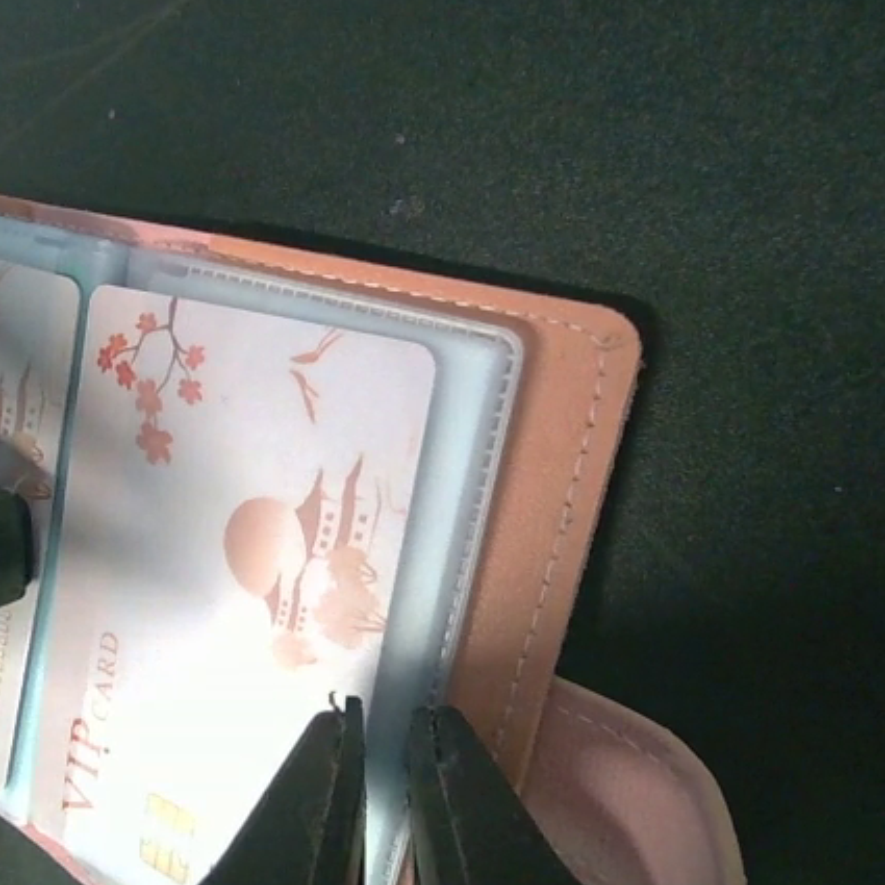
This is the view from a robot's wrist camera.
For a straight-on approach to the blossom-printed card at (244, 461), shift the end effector 1.8 cm left and 2.8 cm up.
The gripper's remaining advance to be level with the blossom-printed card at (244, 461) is 2.1 cm.
